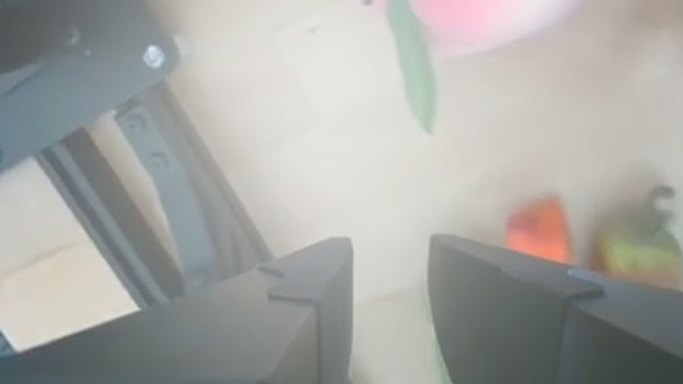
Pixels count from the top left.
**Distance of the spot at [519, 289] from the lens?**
I'd estimate 0.072 metres.

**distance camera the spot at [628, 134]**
The depth is 0.243 metres.

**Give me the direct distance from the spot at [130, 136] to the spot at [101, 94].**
It's about 0.025 metres.

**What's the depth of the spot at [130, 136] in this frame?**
Approximately 0.272 metres.

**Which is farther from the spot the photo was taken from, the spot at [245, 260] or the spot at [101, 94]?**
It would be the spot at [245, 260].

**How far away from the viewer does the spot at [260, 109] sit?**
Its depth is about 0.279 metres.

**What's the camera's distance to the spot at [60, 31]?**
Estimated at 0.244 metres.

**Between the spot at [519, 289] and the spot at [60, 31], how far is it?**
About 0.238 metres, straight-line.

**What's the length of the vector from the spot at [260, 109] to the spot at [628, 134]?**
Around 0.163 metres.

